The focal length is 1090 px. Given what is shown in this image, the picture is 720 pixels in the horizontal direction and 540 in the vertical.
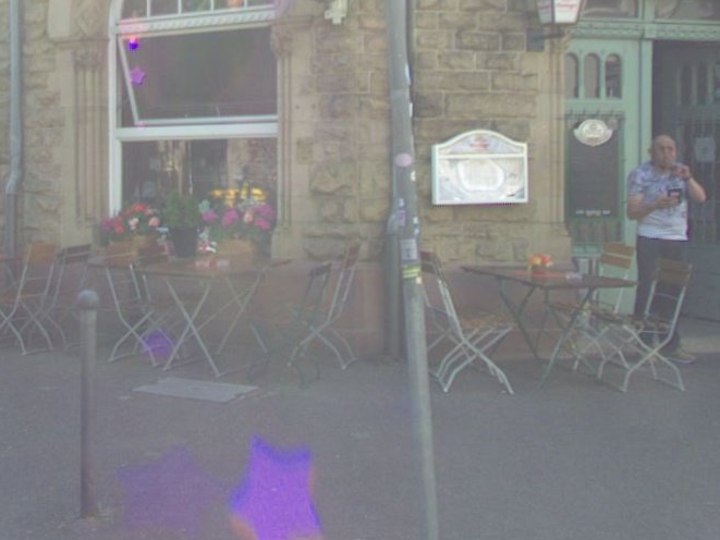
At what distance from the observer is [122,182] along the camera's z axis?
387 inches

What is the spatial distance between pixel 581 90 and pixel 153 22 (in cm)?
367

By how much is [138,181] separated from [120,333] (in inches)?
61.6

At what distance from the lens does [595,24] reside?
9.33 metres

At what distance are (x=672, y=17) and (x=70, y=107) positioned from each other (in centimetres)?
518

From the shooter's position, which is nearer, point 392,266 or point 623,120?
point 392,266

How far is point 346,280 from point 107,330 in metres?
2.46

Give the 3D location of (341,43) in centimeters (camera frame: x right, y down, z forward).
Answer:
(-15, -171, 849)

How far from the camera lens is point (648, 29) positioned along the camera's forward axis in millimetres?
9504

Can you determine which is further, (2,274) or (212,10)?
(2,274)

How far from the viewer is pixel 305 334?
28.7 ft

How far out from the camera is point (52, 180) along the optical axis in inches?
382

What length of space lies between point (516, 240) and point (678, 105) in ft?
9.14

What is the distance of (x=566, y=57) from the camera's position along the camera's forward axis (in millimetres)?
8897

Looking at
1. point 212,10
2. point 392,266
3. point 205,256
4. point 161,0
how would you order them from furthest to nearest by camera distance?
1. point 161,0
2. point 212,10
3. point 392,266
4. point 205,256

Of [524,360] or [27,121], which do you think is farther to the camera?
[27,121]

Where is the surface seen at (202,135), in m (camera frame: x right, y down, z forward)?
(-1.38, -1.14, 9.42)

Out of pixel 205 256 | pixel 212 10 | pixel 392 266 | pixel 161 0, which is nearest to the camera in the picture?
pixel 205 256

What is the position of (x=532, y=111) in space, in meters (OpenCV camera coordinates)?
(1.28, -1.19, 8.72)

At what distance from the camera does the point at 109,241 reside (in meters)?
9.77

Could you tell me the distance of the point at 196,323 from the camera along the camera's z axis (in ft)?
26.1

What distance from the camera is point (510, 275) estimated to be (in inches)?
329

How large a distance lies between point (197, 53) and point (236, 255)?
662 centimetres
